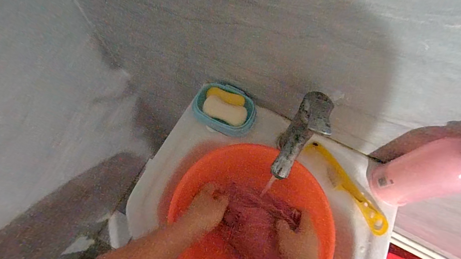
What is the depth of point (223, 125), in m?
0.49
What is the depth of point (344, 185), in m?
0.48
